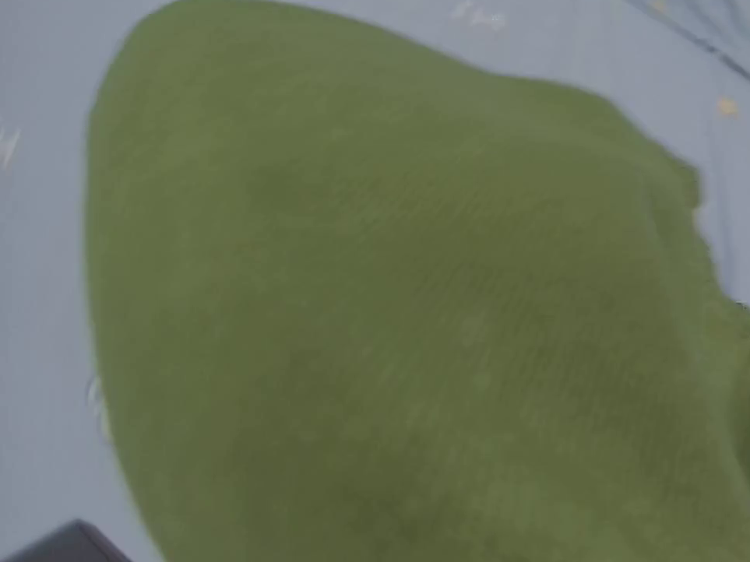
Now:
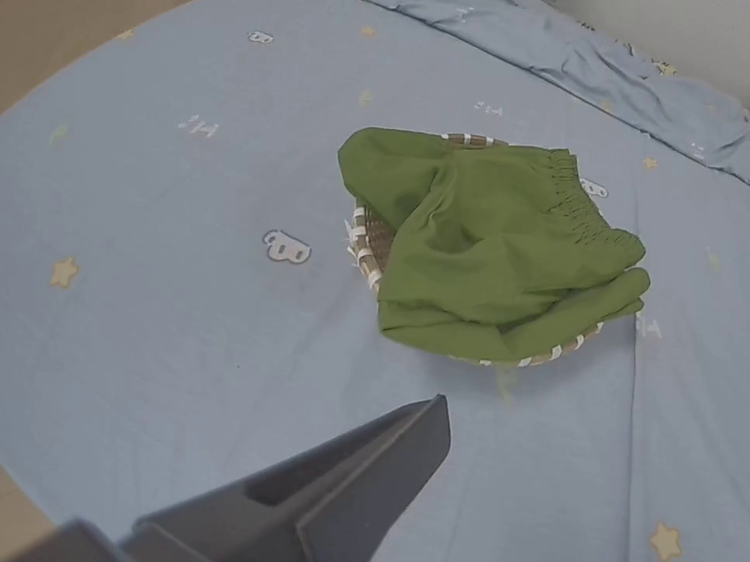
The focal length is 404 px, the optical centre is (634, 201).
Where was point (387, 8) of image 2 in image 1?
out of view
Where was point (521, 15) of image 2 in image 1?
out of view
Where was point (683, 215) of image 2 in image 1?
out of view
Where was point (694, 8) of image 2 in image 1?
out of view
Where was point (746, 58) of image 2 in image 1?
out of view
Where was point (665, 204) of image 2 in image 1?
out of view
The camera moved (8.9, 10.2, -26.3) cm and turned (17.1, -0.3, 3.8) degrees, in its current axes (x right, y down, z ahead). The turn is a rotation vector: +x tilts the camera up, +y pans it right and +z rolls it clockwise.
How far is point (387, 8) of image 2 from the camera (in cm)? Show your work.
In image 1: out of view, so can't triangulate
Depth ~ 74.0 cm
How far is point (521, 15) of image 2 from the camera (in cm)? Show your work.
In image 1: out of view, so can't triangulate
Depth ~ 85.8 cm
